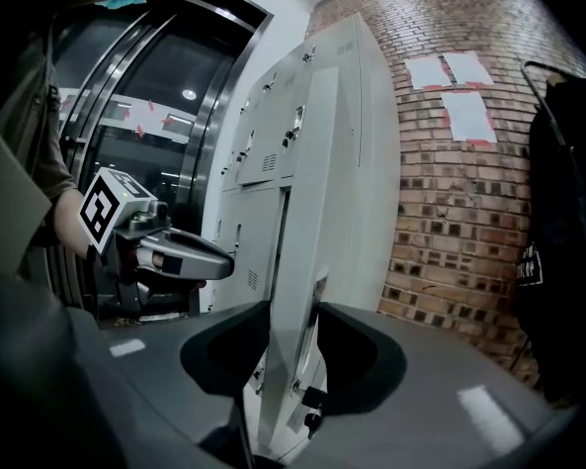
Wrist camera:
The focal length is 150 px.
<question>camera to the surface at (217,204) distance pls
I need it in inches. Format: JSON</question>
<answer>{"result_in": 36.6}</answer>
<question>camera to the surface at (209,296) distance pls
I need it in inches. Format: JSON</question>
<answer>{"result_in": 37.9}</answer>
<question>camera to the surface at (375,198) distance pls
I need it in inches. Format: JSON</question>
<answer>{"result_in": 12.1}</answer>
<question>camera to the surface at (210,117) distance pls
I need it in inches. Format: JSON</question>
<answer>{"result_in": 33.6}</answer>
